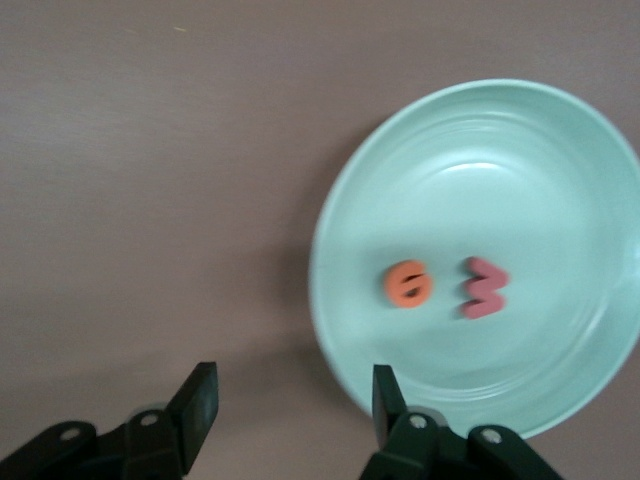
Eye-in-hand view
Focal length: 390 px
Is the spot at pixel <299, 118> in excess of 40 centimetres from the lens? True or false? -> false
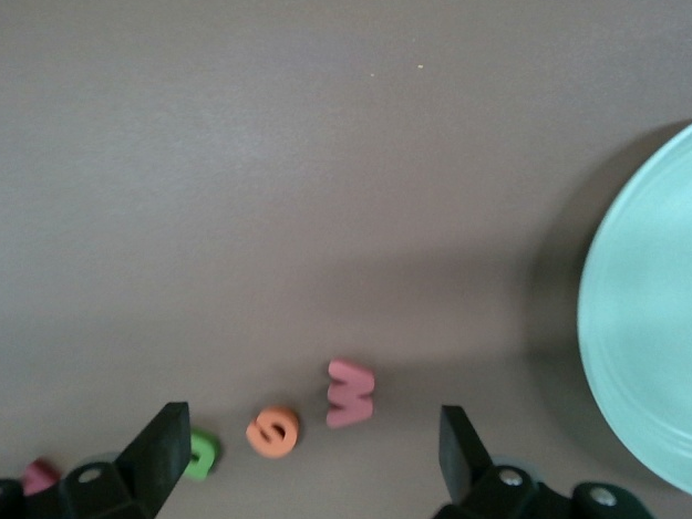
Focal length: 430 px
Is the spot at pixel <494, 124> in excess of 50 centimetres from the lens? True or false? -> false
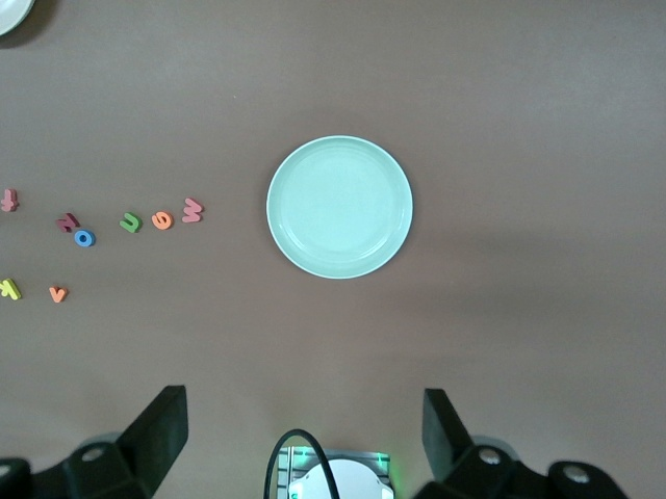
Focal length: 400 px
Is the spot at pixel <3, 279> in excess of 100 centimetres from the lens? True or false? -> false
